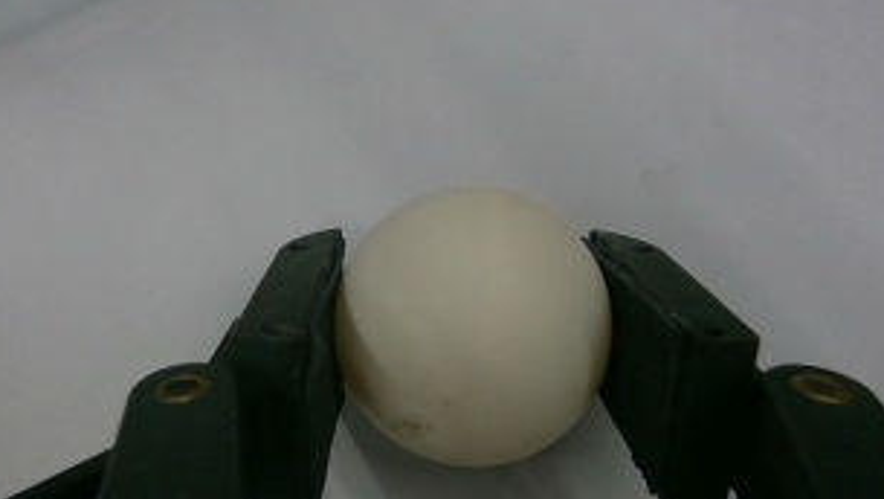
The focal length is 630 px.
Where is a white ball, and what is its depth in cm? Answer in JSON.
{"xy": [470, 297], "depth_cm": 6.4}
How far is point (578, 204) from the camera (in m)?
0.121
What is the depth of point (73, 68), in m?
0.135
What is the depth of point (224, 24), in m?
0.139
